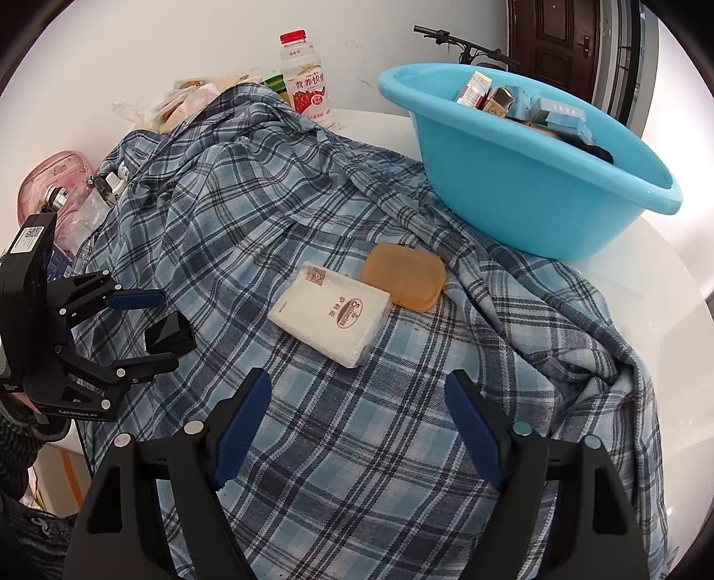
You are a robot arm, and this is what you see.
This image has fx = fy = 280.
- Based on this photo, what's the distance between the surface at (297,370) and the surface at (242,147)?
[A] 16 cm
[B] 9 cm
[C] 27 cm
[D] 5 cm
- [C]
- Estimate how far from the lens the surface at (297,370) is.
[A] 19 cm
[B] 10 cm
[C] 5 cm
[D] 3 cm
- [A]
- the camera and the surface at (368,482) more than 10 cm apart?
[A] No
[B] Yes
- [B]
